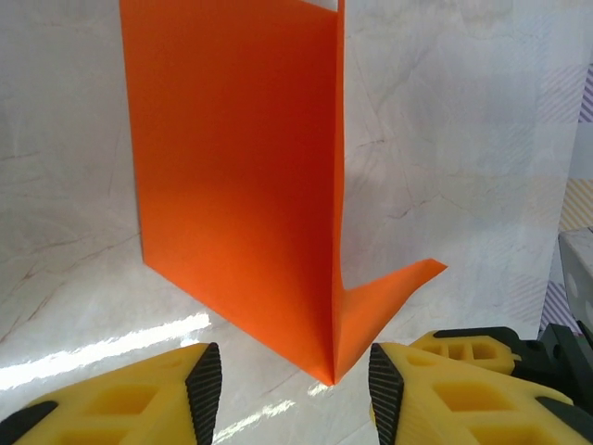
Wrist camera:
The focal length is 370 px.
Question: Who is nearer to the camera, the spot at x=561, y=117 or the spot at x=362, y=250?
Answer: The spot at x=362, y=250

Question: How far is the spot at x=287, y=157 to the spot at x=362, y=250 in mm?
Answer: 80 millimeters

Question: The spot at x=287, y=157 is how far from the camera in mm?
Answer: 157 millimeters

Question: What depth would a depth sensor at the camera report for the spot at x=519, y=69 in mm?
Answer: 324 millimeters

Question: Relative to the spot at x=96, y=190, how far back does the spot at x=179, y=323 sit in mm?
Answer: 27 millimeters

